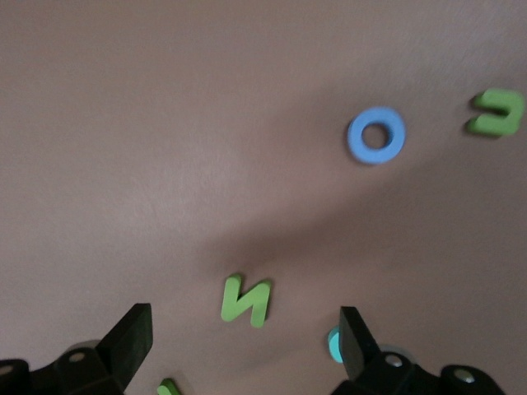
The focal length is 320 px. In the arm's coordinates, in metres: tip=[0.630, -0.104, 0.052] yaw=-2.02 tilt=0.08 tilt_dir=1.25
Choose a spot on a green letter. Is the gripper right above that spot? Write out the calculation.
Green letter: at (257, 298)
Going straight down, the gripper lands at: (256, 287)
Gap right in the picture ≈ 0.000 m
Gap up in the picture ≈ -0.007 m
Picture right, in the arm's axes = (cos(yaw), sin(yaw)) = (cos(-2.02), sin(-2.02)) = (-0.434, -0.901)
Picture up, in the arm's axes = (-sin(yaw), cos(yaw)) = (0.901, -0.434)
Move = gap right * picture right + gap up * picture up = 0.000 * (-0.434, -0.901) + (-0.007) * (0.901, -0.434) = (-0.006, 0.003) m
New position = tip + move = (0.630, -0.104) + (-0.006, 0.003) = (0.624, -0.101) m
Length of the move = sqrt((-0.006)^2 + 0.003^2) = 0.007 m
Lined up (within 0.02 m)? 0.007 < 0.02, so yes
